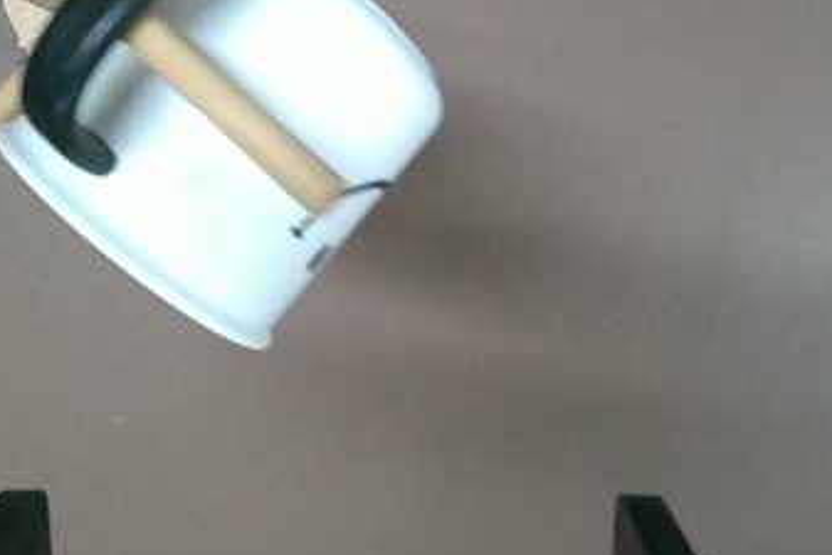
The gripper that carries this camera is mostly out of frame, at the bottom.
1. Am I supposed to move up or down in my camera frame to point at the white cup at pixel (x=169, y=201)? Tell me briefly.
Up, toward the white cup at pixel (x=169, y=201).
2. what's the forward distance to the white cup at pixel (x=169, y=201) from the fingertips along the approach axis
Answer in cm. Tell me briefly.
That'd be 6.6 centimetres.
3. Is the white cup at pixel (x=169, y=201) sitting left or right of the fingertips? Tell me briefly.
Confirmed: left.
